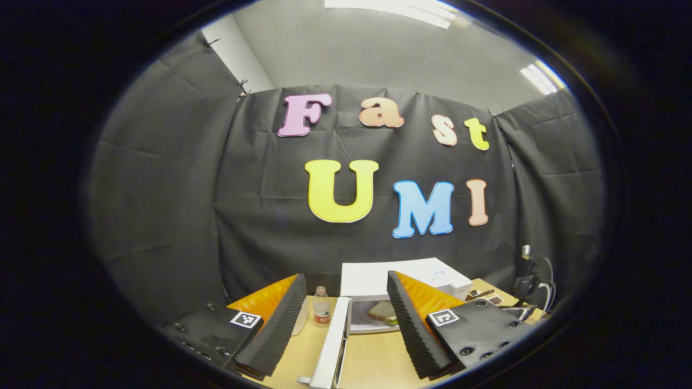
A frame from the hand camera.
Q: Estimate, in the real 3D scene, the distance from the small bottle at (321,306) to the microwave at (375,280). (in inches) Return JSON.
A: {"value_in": 8.9}
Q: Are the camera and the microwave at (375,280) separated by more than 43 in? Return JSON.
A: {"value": false}
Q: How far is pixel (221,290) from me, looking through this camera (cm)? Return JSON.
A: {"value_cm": 62.5}
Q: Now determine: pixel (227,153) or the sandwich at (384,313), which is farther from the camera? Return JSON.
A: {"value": "pixel (227,153)"}
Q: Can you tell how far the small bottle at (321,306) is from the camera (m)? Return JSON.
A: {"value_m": 0.496}
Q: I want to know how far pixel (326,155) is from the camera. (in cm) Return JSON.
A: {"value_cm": 85.7}
